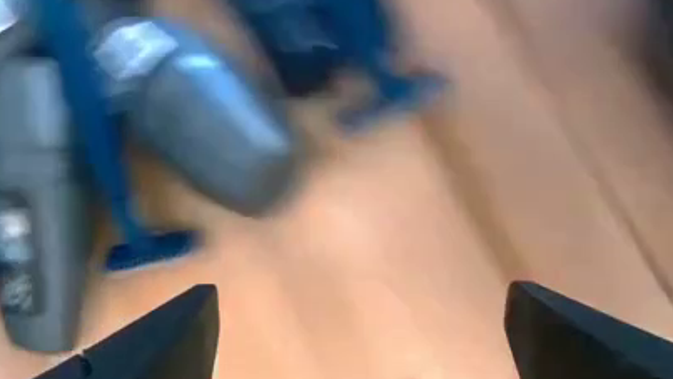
closest to fingertips? the blue razors at column 109, row 124 / the grey bottles at column 201, row 107
Answer:
grey bottles
